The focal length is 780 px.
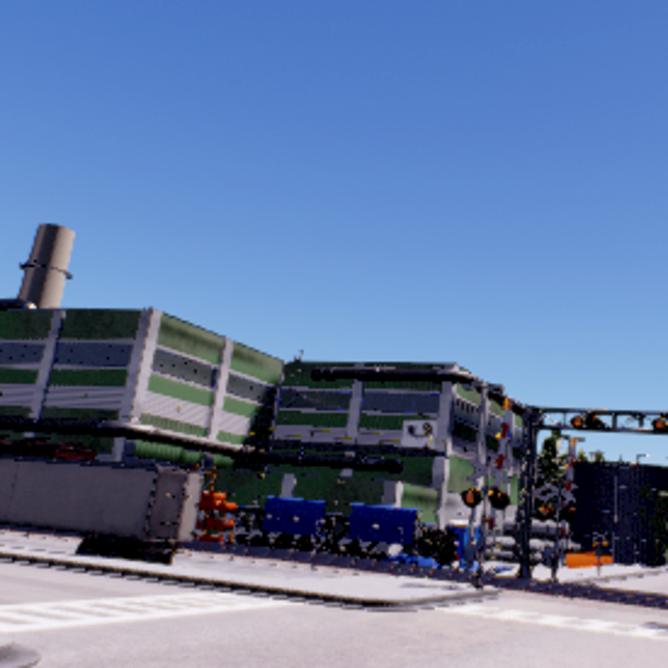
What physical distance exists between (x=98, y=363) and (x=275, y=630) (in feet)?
143

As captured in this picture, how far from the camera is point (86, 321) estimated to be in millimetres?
59797

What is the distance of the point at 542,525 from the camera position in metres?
67.4

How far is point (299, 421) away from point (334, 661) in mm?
53886

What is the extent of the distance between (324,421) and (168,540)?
34173 millimetres

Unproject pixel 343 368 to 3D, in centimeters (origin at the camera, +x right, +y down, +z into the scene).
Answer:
(143, 296, 6526)

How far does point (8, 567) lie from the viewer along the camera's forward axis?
90.4ft

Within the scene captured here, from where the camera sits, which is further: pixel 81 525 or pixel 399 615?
pixel 81 525

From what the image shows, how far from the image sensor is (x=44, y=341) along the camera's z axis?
61.3 m

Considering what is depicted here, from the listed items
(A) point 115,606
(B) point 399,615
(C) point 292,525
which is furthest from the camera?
(C) point 292,525

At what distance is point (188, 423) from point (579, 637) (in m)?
43.9

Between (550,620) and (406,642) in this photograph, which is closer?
(406,642)

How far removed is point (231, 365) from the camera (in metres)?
64.2

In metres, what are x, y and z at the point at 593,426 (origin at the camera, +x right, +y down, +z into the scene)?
(13.41, 4.82, 37.84)

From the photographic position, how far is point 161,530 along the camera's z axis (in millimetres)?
32087

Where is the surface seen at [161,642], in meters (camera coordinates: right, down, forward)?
(-2.89, 5.57, 14.90)

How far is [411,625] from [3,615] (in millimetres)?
8883

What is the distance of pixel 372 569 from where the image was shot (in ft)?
113

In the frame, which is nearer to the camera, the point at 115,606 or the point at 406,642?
the point at 406,642

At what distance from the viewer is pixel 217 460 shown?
62732mm

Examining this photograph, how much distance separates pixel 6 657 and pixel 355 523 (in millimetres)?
33151

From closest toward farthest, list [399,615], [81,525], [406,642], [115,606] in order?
[406,642], [115,606], [399,615], [81,525]

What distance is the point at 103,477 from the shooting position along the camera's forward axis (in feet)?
110
